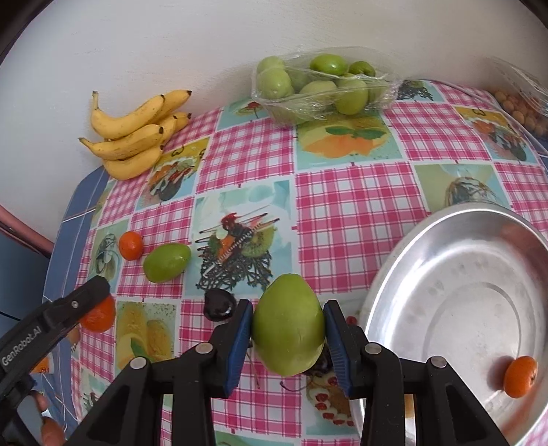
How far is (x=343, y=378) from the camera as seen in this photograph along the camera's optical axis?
65mm

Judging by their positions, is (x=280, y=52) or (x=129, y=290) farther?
(x=280, y=52)

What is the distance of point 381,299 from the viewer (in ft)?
0.433

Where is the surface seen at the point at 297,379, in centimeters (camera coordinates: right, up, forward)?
(1.7, -12.2, 14.6)

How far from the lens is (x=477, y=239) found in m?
0.140

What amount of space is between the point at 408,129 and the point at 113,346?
467 millimetres

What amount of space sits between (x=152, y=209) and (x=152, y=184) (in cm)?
5.6

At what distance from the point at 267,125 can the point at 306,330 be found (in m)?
0.277

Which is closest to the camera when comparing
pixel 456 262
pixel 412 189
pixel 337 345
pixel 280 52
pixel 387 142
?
pixel 337 345

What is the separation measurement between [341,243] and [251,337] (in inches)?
4.53

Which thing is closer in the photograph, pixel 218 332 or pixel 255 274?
pixel 218 332

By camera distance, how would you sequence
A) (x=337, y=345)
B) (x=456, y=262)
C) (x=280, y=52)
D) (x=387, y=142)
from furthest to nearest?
(x=280, y=52)
(x=387, y=142)
(x=456, y=262)
(x=337, y=345)

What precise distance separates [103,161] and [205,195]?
0.295 m

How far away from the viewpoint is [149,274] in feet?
0.670

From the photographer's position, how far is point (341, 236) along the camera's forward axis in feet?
0.625

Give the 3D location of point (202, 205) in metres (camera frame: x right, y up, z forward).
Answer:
(-0.085, 0.022, 0.258)

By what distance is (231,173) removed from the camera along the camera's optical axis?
265 millimetres

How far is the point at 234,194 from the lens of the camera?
24.9 centimetres

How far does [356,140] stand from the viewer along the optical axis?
0.233 m

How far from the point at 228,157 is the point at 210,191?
55 mm

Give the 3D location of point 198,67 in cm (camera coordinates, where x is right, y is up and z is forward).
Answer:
(-13.2, 26.8, 30.5)

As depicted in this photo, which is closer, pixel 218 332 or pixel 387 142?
pixel 218 332

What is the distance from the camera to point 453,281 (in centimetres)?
14.0
